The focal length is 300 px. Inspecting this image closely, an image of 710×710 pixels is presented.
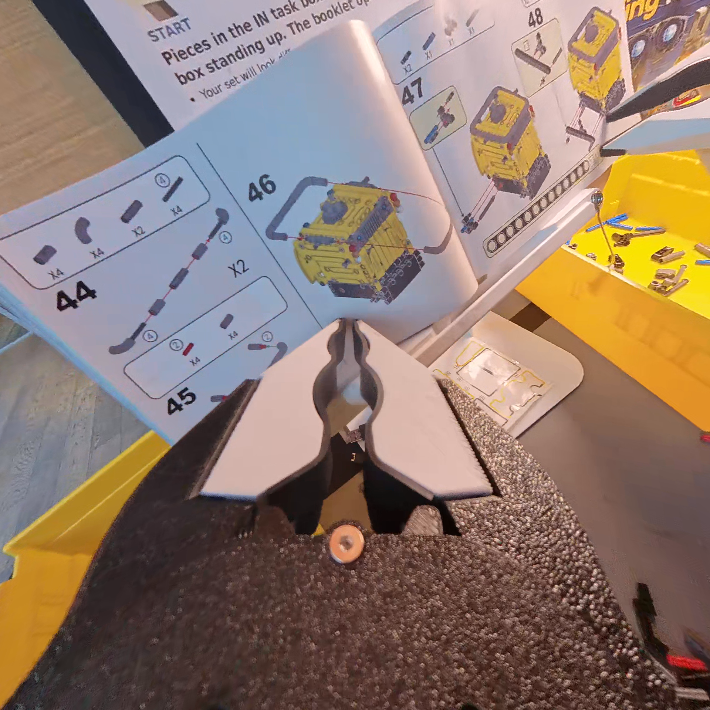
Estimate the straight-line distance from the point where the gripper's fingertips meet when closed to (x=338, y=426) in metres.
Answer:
0.058

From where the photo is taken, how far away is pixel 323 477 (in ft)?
0.237

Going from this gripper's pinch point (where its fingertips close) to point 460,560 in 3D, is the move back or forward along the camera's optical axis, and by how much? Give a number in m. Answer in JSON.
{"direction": "back", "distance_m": 0.103}

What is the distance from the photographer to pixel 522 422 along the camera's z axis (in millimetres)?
275

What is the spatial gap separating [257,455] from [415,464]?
38mm

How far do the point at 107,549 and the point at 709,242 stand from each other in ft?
1.772

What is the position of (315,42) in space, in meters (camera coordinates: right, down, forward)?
(-0.015, -0.117, 0.112)

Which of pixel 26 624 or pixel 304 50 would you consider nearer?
pixel 304 50

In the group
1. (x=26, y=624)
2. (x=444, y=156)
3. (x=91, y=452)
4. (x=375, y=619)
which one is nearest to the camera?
(x=375, y=619)

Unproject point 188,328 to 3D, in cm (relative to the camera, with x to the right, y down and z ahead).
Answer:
(-6.8, -1.1, 12.1)

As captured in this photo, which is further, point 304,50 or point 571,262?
point 571,262

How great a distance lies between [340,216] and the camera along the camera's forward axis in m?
0.126

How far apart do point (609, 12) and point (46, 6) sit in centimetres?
28.0

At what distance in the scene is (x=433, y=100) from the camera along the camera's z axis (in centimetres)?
14.3

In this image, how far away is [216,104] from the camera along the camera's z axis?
0.384ft

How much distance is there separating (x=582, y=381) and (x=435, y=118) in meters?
0.269

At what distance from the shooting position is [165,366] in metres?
0.121

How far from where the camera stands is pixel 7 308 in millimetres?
105

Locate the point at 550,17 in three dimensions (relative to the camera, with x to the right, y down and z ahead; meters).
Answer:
(0.107, -0.185, 0.163)

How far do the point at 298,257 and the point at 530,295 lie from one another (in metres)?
0.328

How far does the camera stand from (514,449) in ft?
0.243

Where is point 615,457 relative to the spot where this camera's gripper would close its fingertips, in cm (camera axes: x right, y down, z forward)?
(21.0, 9.8, 8.8)

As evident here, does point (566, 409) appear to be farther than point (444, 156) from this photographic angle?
Yes

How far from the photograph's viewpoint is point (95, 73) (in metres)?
0.103

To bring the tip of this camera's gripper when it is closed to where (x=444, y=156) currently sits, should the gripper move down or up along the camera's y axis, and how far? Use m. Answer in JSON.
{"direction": "up", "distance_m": 0.086}

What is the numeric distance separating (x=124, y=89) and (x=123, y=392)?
0.362 feet

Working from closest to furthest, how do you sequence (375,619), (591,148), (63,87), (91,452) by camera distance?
(375,619) → (63,87) → (591,148) → (91,452)
